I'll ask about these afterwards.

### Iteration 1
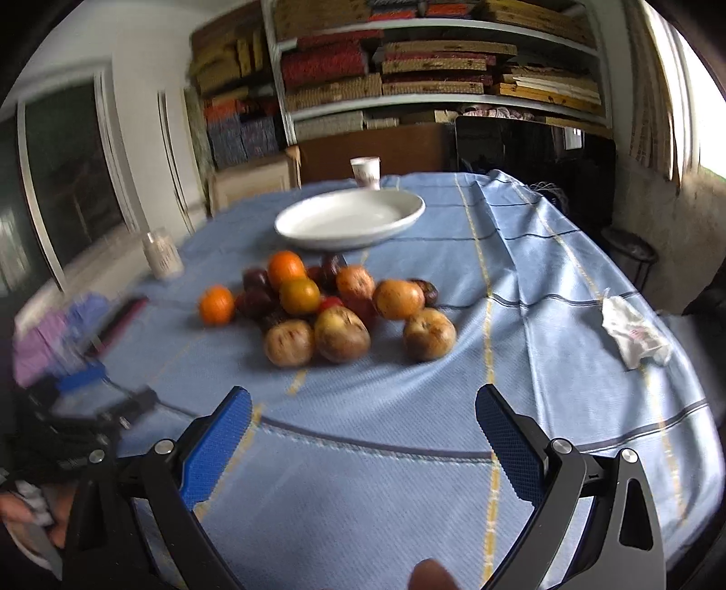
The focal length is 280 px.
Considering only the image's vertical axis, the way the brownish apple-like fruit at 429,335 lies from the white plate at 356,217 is down.
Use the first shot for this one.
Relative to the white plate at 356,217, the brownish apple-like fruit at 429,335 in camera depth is closer.
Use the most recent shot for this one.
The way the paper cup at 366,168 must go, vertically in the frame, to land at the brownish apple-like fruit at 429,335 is down.

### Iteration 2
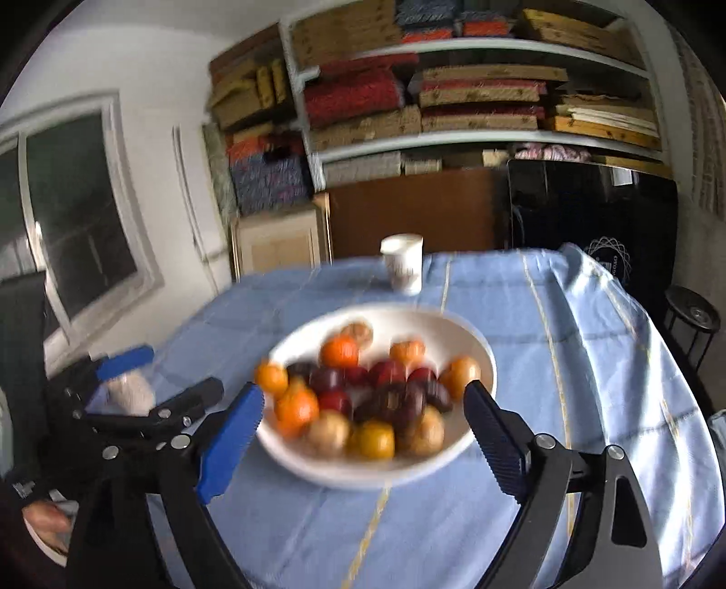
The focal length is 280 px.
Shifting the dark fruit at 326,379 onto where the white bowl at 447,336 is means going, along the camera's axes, 13.9 centimeters to the right, 3.8 centimeters up and 5.3 centimeters forward.
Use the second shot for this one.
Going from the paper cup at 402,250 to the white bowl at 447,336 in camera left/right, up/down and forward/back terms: 3.8 centimeters to the right, 13.1 centimeters down and 12.9 centimeters back.
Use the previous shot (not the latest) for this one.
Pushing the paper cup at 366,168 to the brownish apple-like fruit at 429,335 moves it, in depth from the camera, closer
